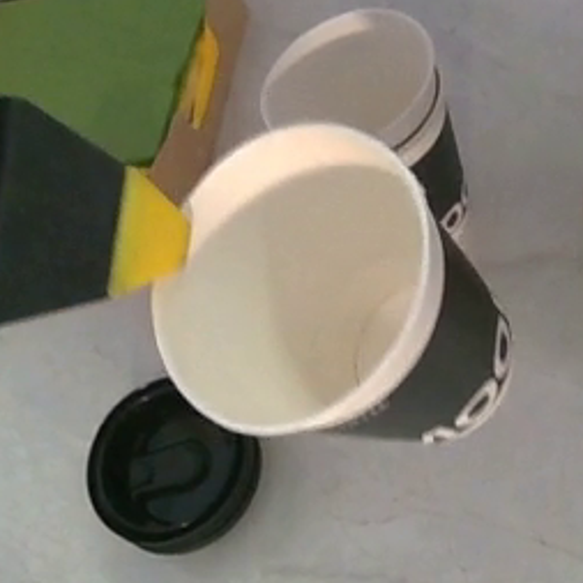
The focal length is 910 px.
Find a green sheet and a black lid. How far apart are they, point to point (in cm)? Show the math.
Green sheet: pixel (97, 56), depth ≈ 63.6 cm
Black lid: pixel (173, 478), depth ≈ 48.8 cm
Gap in the image plane ≈ 27.5 cm
Depth gap = 63.6 - 48.8 = 14.8 cm
Distance = sqrt(gap in the image plane^2 + depth gap^2) = sqrt(27.5^2 + 14.8^2) = 31.2 cm
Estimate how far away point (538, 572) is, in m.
0.414
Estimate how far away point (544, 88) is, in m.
0.547
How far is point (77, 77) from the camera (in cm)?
63.5
